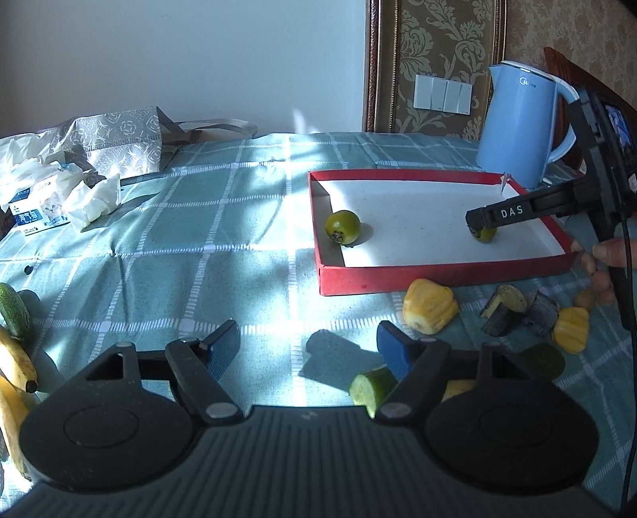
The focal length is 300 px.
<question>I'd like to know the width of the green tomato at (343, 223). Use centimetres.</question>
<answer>3.4 centimeters.</answer>
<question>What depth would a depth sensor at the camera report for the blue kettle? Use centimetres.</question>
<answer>41.5 centimeters.</answer>
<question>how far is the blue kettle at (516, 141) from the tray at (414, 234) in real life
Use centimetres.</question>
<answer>33.2 centimeters.</answer>
